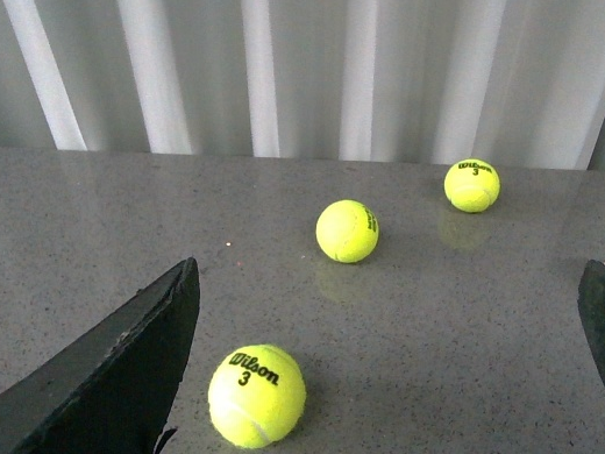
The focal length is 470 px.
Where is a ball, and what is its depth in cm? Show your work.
Location: (256, 389)
Edges: (208, 396), (305, 396)
Apparent span = 305 − 208 = 97 px
Real span ≈ 6.6 cm
Depth = focal length × real span ÷ apparent span = 470 × 6.6 ÷ 97 = 32.0 cm
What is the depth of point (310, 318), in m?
0.437
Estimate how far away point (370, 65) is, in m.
0.621
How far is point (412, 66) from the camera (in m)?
0.637
